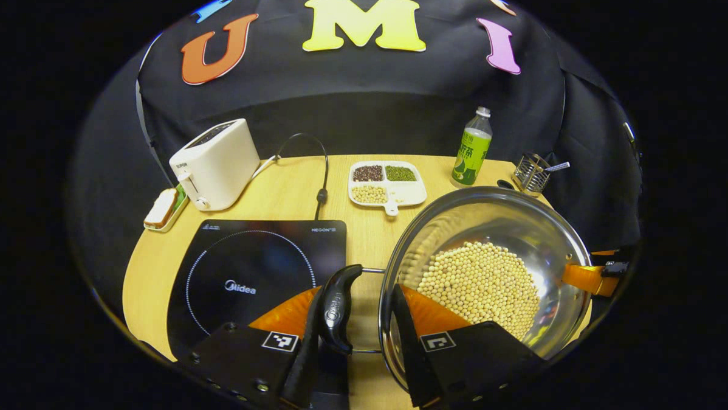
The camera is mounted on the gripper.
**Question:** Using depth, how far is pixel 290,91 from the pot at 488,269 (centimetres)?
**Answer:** About 59.2 cm, straight-line.

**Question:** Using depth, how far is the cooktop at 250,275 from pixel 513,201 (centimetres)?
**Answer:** About 33.0 cm, straight-line.

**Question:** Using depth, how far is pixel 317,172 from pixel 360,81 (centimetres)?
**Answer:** About 29.9 cm, straight-line.

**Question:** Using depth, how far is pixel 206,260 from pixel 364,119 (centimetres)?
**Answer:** About 51.7 cm, straight-line.

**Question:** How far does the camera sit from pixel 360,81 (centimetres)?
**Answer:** Roughly 41.2 cm.

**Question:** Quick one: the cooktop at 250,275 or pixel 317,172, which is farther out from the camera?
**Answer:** I'd go with pixel 317,172.

